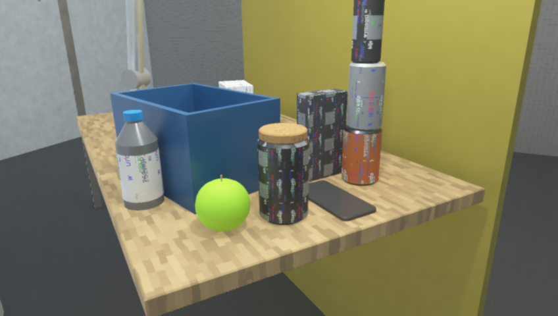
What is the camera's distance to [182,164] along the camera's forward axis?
25.70 inches

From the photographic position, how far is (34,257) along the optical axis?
181.0cm

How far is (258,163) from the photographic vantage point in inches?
24.07

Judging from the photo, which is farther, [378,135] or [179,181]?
[378,135]

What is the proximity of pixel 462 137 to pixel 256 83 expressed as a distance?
954 millimetres

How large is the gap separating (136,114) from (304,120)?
30.5 centimetres

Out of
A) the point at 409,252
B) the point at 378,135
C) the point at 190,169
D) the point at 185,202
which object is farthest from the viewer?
the point at 409,252

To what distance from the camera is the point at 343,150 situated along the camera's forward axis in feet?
2.55

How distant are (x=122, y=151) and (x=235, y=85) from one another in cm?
33.5

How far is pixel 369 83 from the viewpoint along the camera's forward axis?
704mm

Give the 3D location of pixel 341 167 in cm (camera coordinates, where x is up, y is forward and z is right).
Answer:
(-2.0, 82.9, 13.1)

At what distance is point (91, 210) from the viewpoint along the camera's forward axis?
7.445 feet

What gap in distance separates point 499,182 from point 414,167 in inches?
6.61

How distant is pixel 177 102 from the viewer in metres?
0.91

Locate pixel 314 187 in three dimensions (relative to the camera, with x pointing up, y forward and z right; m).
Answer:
(-0.056, 0.742, 0.066)

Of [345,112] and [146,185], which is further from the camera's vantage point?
[345,112]

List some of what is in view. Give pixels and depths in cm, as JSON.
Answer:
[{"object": "bottle", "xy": [139, 164], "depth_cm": 65.3}, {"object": "can", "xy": [366, 96], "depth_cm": 71.2}, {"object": "phone", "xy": [338, 201], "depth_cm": 68.3}]

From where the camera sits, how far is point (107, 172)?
855 mm
